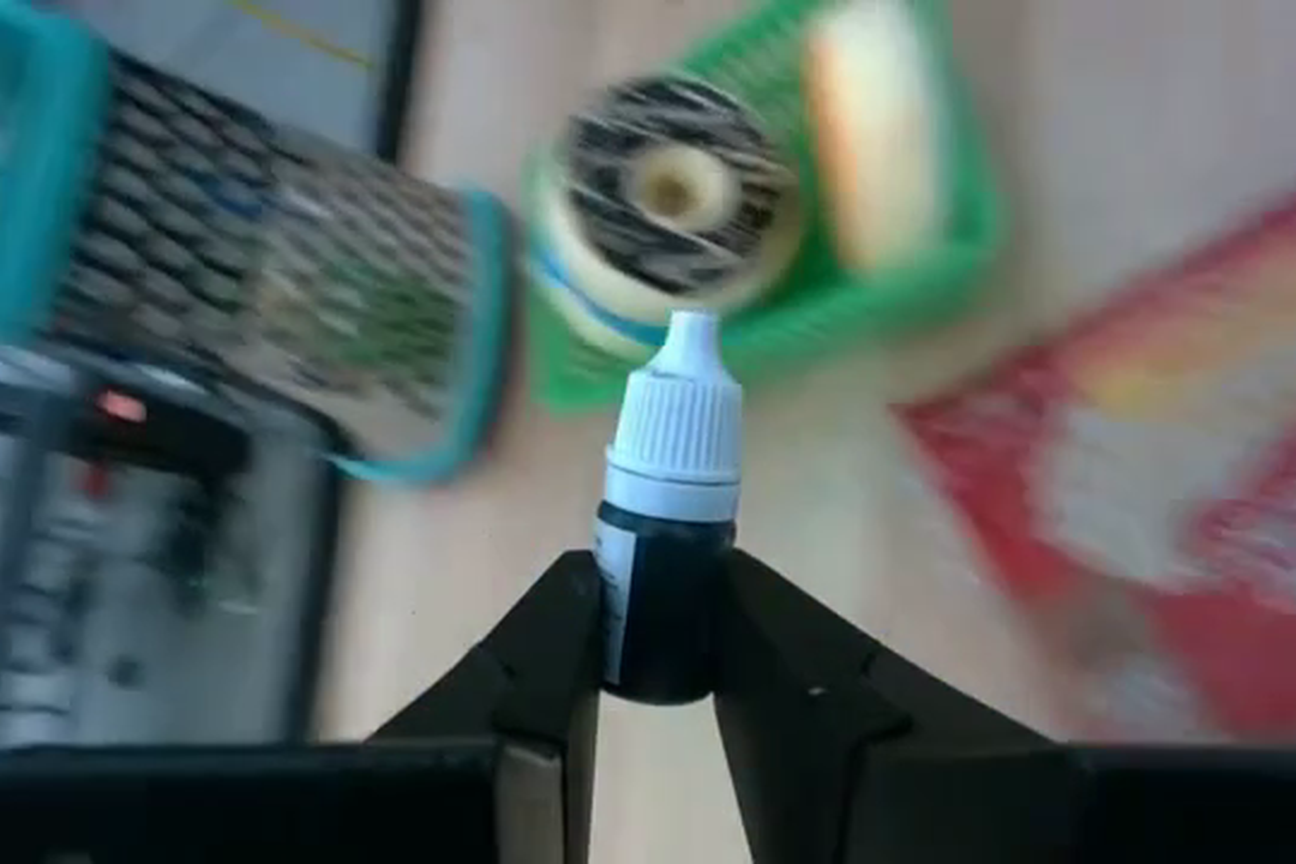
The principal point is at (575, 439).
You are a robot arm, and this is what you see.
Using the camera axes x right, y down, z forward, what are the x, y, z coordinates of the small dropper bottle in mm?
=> (11, 9, 92)
